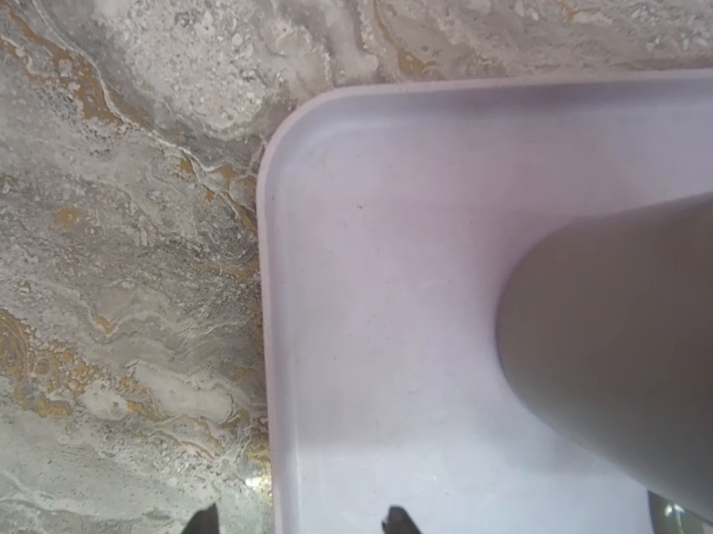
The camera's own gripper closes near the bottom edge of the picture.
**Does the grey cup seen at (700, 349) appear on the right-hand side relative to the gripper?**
yep

